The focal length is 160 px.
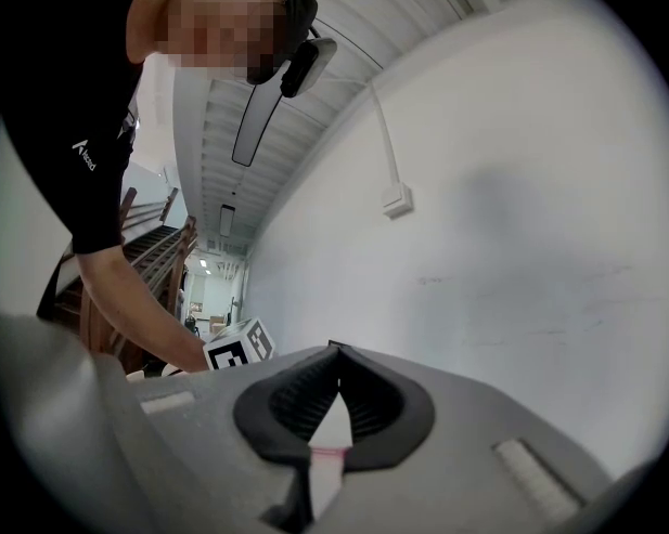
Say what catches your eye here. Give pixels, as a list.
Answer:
- white wall [514,228]

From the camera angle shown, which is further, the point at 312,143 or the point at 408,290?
the point at 312,143

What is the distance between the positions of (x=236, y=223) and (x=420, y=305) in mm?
3762

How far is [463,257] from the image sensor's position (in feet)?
1.065

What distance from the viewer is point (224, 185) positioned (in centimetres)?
207.7

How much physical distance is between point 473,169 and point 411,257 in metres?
0.306

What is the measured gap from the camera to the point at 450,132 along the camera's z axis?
0.367 m

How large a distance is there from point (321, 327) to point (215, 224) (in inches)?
150.15

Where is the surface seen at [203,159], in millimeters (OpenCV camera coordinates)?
(-1704, -1369, 1550)

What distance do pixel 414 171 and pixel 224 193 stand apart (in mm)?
2847

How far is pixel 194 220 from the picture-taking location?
8.065 ft

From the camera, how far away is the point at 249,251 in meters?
3.495

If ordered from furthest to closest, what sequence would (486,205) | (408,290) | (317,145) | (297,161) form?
(297,161)
(317,145)
(408,290)
(486,205)

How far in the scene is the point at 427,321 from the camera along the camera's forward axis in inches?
14.47

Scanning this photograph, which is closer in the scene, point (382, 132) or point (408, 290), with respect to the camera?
point (408, 290)

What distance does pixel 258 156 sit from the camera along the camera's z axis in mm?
1632

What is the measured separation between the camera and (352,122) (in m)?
0.904

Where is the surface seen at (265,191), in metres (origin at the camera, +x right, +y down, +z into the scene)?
(-1.061, -1.148, 2.254)
